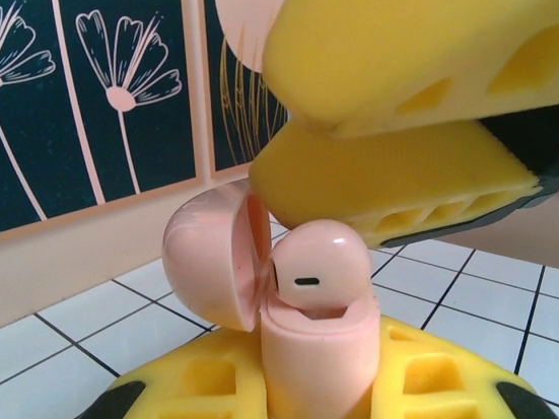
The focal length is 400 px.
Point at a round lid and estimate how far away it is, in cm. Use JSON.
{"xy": [209, 253], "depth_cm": 7.2}
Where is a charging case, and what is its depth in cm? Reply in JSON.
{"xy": [318, 358], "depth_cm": 6.7}
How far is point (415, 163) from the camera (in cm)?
8.3
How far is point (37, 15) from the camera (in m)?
0.440
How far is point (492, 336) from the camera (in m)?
0.443
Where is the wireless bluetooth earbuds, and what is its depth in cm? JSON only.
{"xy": [313, 265], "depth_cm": 6.7}
